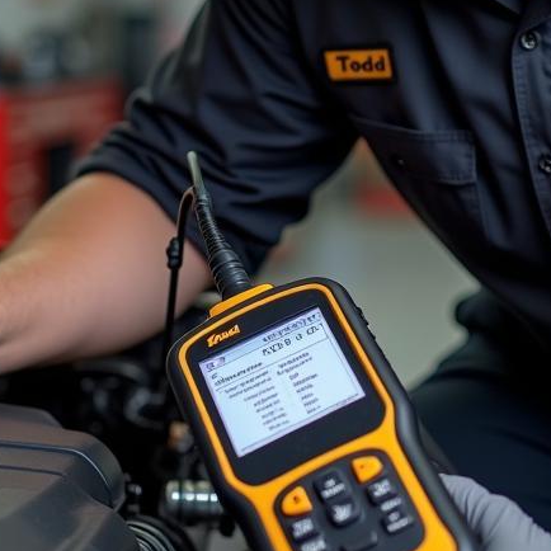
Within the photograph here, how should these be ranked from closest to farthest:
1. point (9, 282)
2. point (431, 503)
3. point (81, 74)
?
point (431, 503) < point (9, 282) < point (81, 74)

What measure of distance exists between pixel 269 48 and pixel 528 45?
32cm

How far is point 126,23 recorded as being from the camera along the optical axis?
8361 millimetres

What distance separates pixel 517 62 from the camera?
116 centimetres

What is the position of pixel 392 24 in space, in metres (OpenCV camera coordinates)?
(0.11, -0.24, 1.26)

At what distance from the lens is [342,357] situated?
0.83 metres

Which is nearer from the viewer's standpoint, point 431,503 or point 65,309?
point 431,503

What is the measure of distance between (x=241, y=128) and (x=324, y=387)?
2.02 feet

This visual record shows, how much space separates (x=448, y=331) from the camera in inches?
175

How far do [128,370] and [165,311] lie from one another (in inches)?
2.7

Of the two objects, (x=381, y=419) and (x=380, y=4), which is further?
(x=380, y=4)

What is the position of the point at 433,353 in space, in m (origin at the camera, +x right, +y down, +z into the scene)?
(0.48, 0.23, 4.09)

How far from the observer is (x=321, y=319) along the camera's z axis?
2.78 feet

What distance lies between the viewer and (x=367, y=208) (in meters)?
7.55

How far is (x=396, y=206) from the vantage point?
24.5 ft

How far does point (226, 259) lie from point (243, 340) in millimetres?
112

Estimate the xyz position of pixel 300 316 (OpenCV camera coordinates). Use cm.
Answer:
(2, 3, 85)

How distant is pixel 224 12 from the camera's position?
140 cm

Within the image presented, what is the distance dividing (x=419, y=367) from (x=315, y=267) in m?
1.68

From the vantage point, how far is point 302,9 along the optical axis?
52.4 inches

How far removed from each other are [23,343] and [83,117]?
5.53m

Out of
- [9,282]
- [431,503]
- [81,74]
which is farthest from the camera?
[81,74]
